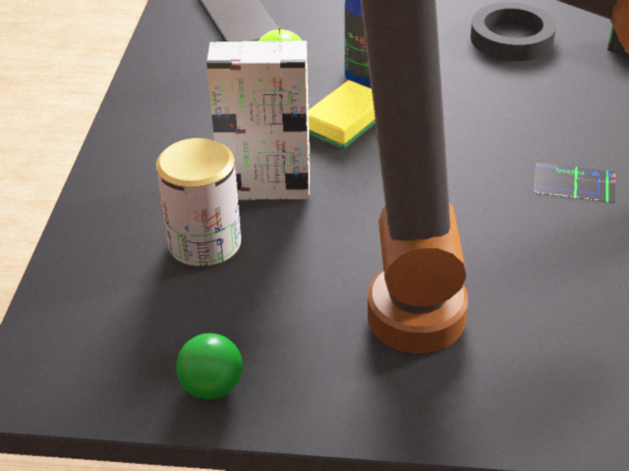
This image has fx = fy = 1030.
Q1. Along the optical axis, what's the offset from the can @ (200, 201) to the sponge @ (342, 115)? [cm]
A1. About 21 centimeters.

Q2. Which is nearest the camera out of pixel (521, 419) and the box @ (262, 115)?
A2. Pixel (521, 419).

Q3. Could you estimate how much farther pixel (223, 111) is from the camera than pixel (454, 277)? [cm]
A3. About 15 centimeters.

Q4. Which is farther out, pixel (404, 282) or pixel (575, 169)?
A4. Pixel (575, 169).

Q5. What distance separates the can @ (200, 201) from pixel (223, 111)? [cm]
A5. About 11 centimeters.

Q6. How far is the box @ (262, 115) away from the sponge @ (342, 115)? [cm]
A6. About 16 centimeters.

